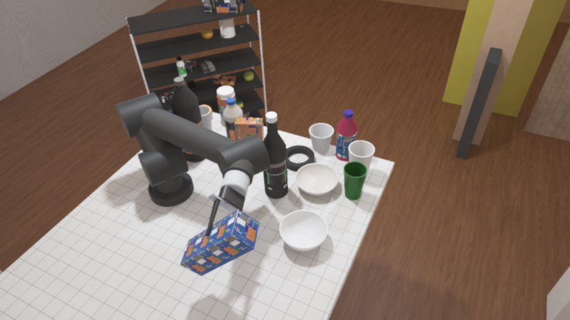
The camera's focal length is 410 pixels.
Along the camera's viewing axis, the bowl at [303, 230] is 1189 mm out.
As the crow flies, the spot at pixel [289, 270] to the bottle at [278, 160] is 312 mm.
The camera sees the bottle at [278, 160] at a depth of 1184 mm.
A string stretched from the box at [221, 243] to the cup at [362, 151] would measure 649 mm.
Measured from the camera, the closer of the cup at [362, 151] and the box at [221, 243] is the box.
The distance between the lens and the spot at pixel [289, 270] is 1094 mm.
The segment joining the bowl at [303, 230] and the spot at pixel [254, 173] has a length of 240 mm.
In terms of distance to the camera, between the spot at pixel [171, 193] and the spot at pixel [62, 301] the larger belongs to the spot at pixel [171, 193].
